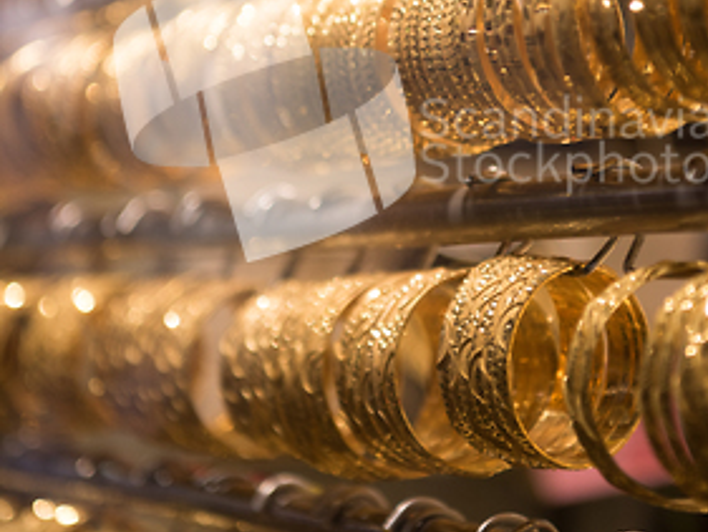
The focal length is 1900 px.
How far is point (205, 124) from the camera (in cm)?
70.4
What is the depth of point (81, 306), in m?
0.81
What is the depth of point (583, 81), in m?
0.56
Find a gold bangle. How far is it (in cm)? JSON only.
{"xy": [532, 359], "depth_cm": 59.6}
